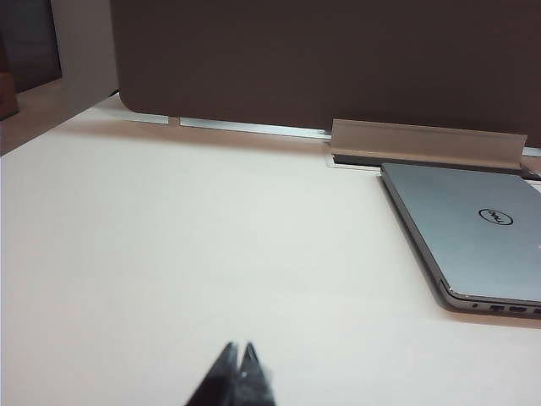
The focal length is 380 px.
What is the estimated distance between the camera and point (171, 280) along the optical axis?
37.0 cm

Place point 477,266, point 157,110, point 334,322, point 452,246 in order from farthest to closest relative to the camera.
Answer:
point 157,110, point 452,246, point 477,266, point 334,322

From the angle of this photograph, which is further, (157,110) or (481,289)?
(157,110)

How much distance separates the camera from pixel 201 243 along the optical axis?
431 mm

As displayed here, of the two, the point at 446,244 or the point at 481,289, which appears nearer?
the point at 481,289

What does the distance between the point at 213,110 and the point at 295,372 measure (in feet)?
2.045

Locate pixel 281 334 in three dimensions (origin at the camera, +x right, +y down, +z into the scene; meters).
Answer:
(0.003, 0.108, 0.319)

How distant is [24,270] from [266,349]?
24.8cm

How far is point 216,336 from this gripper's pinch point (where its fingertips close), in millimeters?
232

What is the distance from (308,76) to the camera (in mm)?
750

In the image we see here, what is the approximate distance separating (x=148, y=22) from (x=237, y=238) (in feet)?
1.675

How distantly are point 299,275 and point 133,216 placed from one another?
222 mm

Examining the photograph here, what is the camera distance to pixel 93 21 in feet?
8.640

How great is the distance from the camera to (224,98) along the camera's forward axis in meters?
0.785

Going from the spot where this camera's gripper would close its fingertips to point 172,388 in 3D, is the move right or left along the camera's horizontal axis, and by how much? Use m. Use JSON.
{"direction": "left", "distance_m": 0.064}

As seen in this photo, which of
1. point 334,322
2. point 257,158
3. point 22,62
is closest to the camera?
point 334,322

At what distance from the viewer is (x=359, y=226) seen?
0.490 meters

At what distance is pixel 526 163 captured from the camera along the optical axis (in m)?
0.773

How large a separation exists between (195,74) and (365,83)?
33.5cm

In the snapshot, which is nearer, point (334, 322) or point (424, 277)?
point (334, 322)

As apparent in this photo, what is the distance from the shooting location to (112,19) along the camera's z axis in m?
0.723

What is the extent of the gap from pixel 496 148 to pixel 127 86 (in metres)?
0.750

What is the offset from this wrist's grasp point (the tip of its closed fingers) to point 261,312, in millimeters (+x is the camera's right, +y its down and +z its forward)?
(-5, 58, 245)

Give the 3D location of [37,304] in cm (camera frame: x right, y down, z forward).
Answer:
(-20.6, 8.6, 33.0)

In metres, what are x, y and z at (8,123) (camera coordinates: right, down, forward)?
(-2.164, -0.652, 3.098)

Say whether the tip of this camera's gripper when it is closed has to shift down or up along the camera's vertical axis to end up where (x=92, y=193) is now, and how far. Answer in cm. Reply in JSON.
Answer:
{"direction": "up", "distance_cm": 5.3}

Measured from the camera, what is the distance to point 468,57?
2.339ft
